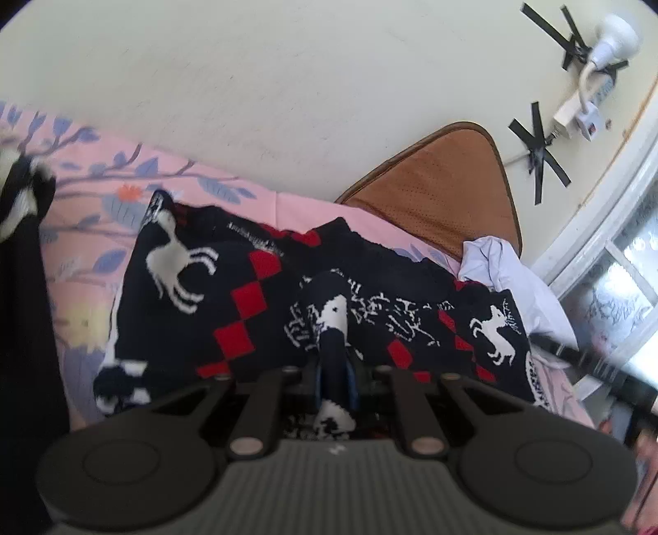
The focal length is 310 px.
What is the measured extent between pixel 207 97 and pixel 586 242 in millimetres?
717

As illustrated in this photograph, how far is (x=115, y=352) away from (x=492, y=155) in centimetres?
43.9

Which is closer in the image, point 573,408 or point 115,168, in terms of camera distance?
point 115,168

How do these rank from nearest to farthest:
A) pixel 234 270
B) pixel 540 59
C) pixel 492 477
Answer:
pixel 492 477, pixel 234 270, pixel 540 59

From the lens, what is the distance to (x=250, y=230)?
212mm

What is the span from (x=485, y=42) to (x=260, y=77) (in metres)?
0.27

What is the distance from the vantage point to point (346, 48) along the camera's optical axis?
9.44 inches

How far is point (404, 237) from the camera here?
380 millimetres

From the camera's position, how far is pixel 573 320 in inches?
20.01

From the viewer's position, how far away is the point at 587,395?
15.95 inches

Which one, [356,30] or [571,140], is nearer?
[356,30]

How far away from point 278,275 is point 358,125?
8.44 inches

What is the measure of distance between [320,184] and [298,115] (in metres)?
0.09

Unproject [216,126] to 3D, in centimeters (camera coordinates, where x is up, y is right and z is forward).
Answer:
(16.1, -12.4, 26.7)

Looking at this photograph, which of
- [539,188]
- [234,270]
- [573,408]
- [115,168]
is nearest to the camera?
[234,270]

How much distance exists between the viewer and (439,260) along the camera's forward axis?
0.39 m

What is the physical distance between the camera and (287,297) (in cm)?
18.1

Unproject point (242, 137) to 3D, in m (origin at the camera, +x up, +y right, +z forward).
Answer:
(0.152, -0.099, 0.284)

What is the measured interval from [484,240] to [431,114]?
0.687 feet

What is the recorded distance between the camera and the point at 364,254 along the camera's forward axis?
26.6cm

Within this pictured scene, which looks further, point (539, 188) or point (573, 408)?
point (539, 188)

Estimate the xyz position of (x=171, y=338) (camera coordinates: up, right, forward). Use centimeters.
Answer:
(-2.4, -7.1, 11.6)

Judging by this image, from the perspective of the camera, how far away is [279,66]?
24.0 centimetres
